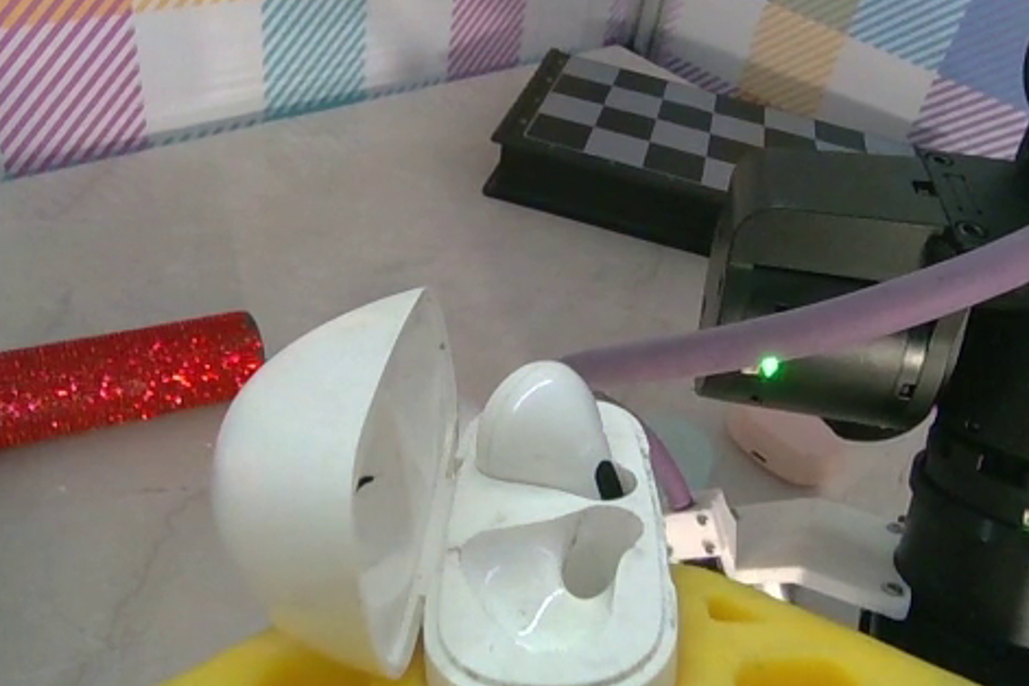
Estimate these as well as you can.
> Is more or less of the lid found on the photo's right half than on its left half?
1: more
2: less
2: less
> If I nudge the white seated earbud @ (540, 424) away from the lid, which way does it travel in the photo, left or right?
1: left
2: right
2: right
